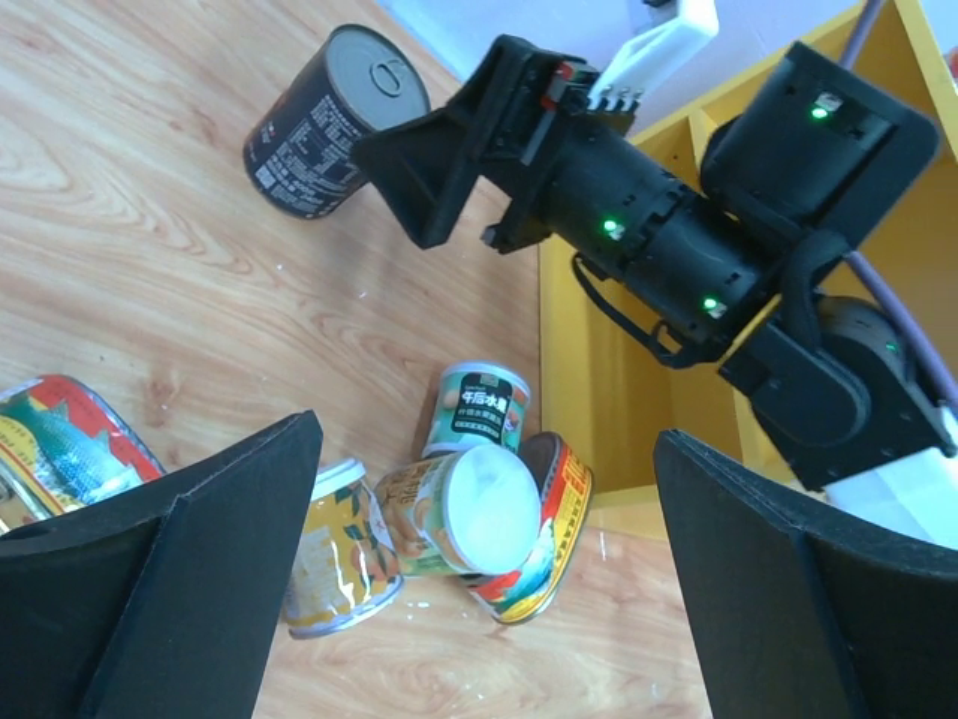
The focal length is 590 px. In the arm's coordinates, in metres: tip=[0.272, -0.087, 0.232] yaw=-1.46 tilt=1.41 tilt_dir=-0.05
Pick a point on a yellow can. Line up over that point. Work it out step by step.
Yellow can: at (348, 577)
Going straight down, the gripper lands at: (172, 539)
Gap right in the image: about 0.067 m
Gap up in the image: about -0.015 m
Image right, in the arm's axes = (cos(yaw), sin(yaw)) = (cos(-1.46), sin(-1.46)) = (0.111, -0.994)
Image up, in the arm's axes = (-sin(yaw), cos(yaw)) = (0.994, 0.111)
Move = gap right * image right + gap up * image up = 0.067 * (0.111, -0.994) + (-0.015) * (0.994, 0.111) = (-0.007, -0.068) m
New position = tip + move = (0.272, -0.087) + (-0.007, -0.068) = (0.265, -0.155) m
Distance to move = sqrt((-0.007)^2 + (-0.068)^2) = 0.068 m
Lined up already (within 0.02 m)? 0.068 >= 0.02, so no
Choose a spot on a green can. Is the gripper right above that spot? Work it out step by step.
Green can: at (484, 397)
Going straight down, the gripper lands at: (172, 539)
Gap right in the image: about 0.156 m
Gap up in the image: about 0.111 m
Image right, in the arm's axes = (cos(yaw), sin(yaw)) = (cos(-1.46), sin(-1.46)) = (0.111, -0.994)
Image up, in the arm's axes = (-sin(yaw), cos(yaw)) = (0.994, 0.111)
Move = gap right * image right + gap up * image up = 0.156 * (0.111, -0.994) + 0.111 * (0.994, 0.111) = (0.128, -0.143) m
New position = tip + move = (0.272, -0.087) + (0.128, -0.143) = (0.400, -0.230) m
Distance to move = sqrt(0.128^2 + (-0.143)^2) = 0.192 m
Lined up (within 0.02 m)? 0.192 >= 0.02, so no
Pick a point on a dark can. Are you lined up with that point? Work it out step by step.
Dark can: at (357, 89)
Going straight down, the gripper lands at: (172, 539)
Gap right in the image: about 0.000 m
Gap up in the image: about 0.235 m
Image right, in the arm's axes = (cos(yaw), sin(yaw)) = (cos(-1.46), sin(-1.46)) = (0.111, -0.994)
Image up, in the arm's axes = (-sin(yaw), cos(yaw)) = (0.994, 0.111)
Move = gap right * image right + gap up * image up = 0.000 * (0.111, -0.994) + 0.235 * (0.994, 0.111) = (0.234, 0.026) m
New position = tip + move = (0.272, -0.087) + (0.234, 0.026) = (0.506, -0.061) m
Distance to move = sqrt(0.234^2 + 0.026^2) = 0.235 m
Lined up (within 0.02 m)? 0.235 >= 0.02, so no
